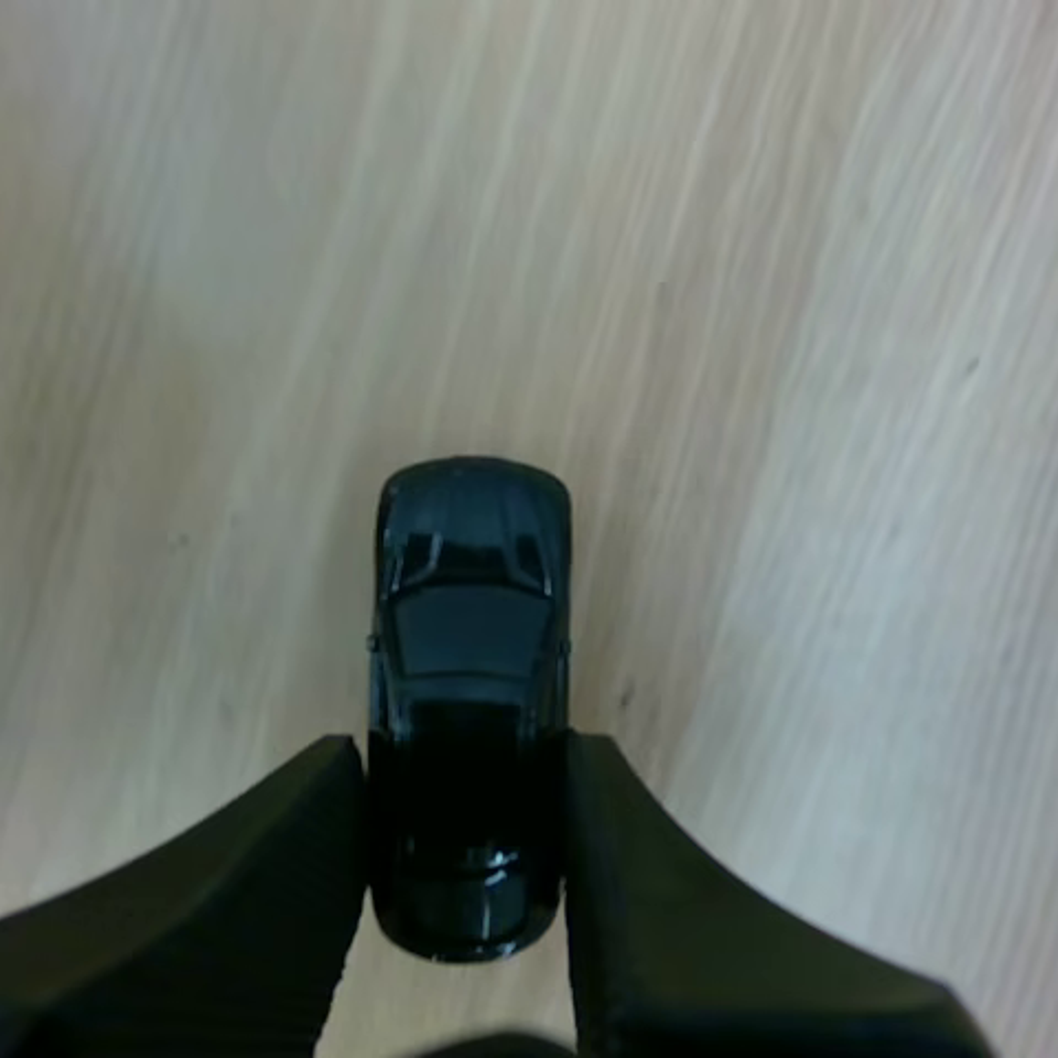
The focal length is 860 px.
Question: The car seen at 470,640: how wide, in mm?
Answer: around 26 millimetres

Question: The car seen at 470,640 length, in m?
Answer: around 0.066 metres

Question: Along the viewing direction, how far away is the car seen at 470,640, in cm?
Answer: around 11.2 centimetres

